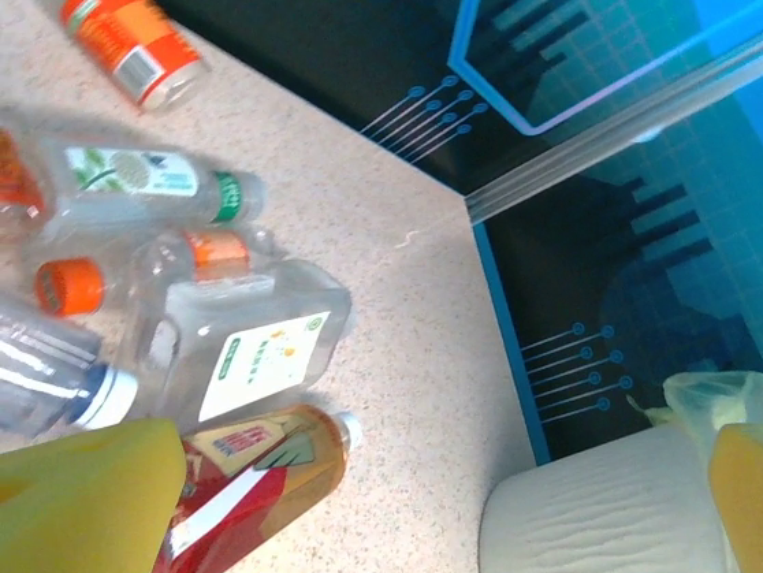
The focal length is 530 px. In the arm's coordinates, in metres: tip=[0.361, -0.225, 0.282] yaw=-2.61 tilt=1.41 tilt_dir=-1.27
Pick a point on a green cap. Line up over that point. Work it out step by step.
Green cap: at (229, 197)
Going straight down, the gripper lands: left of the picture
Error right in the picture ~ 0.021 m
Error up in the picture ~ 0.260 m
Picture right, in the arm's axes = (cos(yaw), sin(yaw)) = (cos(-2.61), sin(-2.61)) = (-0.862, -0.507)
Picture up, in the arm's axes = (-sin(yaw), cos(yaw)) = (0.507, -0.862)
Move = error right * picture right + error up * picture up = 0.021 * (-0.862, -0.507) + 0.260 * (0.507, -0.862) = (0.114, -0.235) m
Goal = tip + move = (0.361, -0.225) + (0.114, -0.235) = (0.475, -0.460) m
Length of the move = sqrt(0.114**2 + (-0.235)**2) = 0.261 m
Lined up before the move (within 0.02 m)? 0.261 >= 0.02, so no
